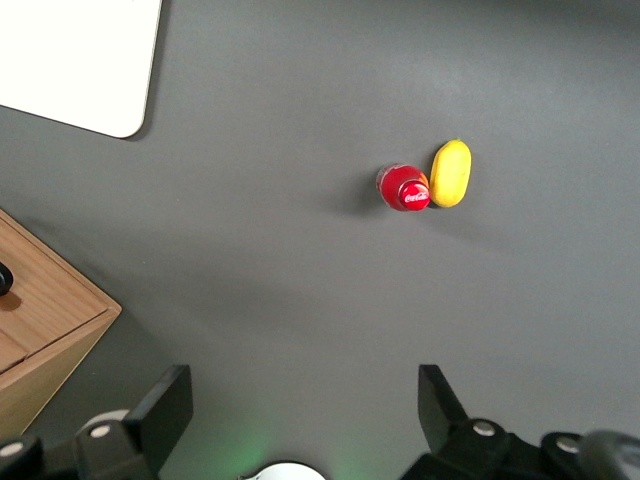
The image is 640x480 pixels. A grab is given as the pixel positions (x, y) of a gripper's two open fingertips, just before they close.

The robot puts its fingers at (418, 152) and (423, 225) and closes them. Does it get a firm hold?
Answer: Yes

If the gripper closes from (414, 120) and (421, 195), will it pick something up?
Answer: No

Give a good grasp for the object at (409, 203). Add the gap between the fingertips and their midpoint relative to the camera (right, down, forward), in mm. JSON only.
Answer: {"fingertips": [[394, 216], [418, 165]], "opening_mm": 56, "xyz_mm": [82, -50, 387]}

